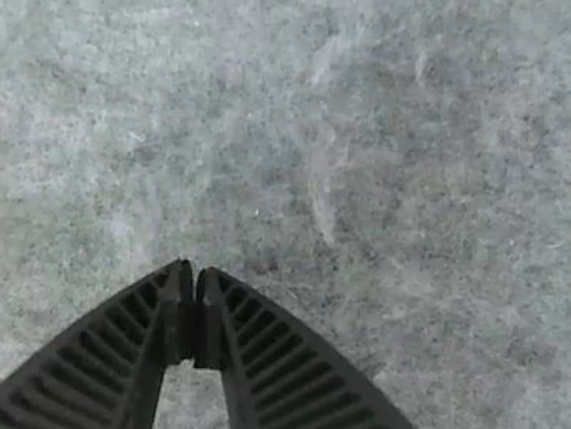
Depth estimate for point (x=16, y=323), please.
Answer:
Somewhere near 141 millimetres.
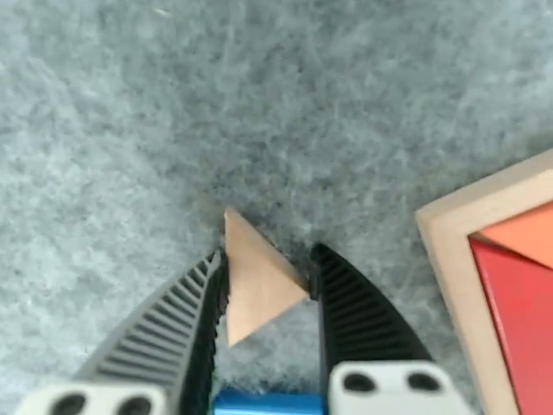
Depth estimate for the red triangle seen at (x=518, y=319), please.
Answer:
Somewhere near 117 millimetres.
